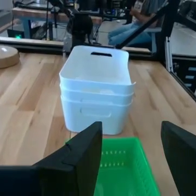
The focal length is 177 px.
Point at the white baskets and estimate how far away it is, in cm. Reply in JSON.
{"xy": [97, 86], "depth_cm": 29.9}
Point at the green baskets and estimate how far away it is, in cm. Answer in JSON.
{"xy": [120, 163], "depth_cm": 28.9}
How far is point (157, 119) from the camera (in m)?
0.44
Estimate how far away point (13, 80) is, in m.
0.50
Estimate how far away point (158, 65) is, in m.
0.76
